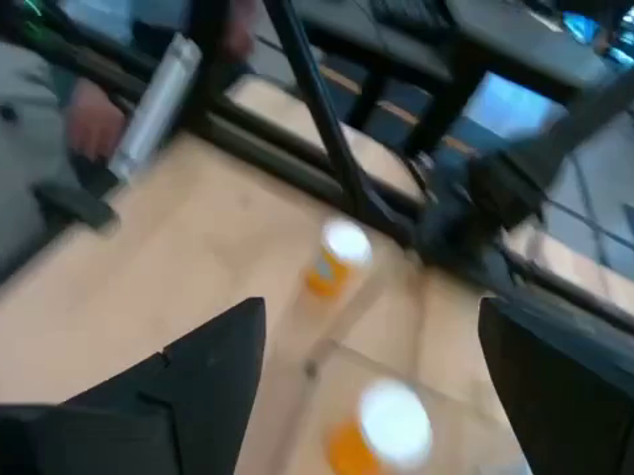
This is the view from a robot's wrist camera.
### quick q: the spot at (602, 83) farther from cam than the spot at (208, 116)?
No

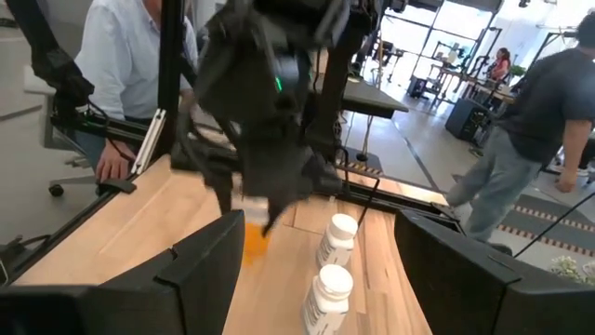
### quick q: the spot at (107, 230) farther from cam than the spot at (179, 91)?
No

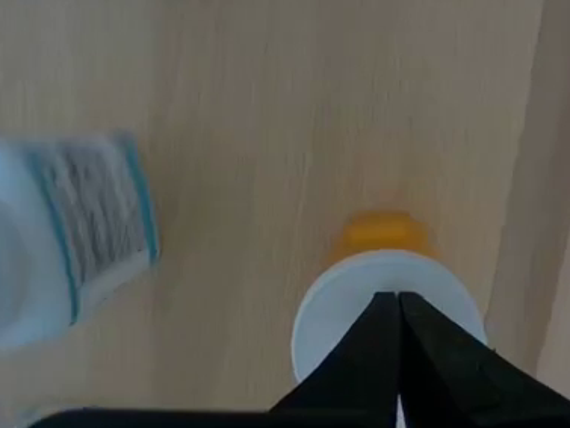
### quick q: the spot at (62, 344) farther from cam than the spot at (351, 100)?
Yes

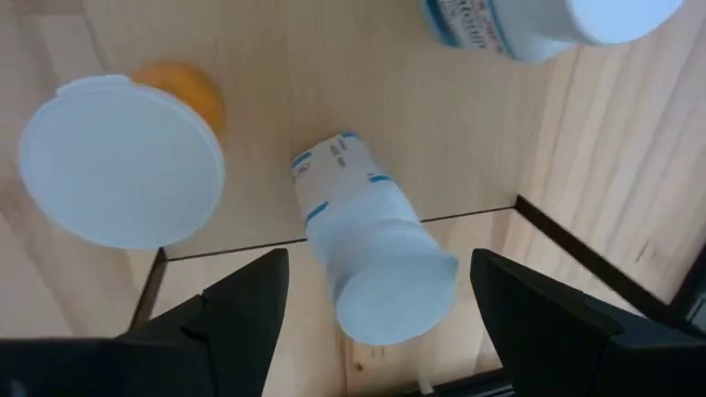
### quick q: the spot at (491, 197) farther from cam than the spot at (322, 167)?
Yes

